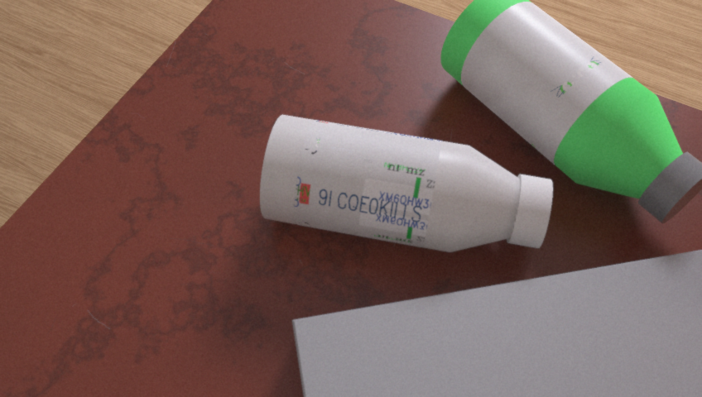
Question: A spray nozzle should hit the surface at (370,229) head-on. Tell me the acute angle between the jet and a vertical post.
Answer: 90°

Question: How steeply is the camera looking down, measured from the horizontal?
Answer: 57°

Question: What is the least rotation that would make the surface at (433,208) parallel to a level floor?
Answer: 47°

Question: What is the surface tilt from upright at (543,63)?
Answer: 64°

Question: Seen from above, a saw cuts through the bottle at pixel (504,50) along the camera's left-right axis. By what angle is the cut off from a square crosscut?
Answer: 39°

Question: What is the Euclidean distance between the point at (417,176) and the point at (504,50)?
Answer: 0.08m

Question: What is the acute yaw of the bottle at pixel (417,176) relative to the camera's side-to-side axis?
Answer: 12°

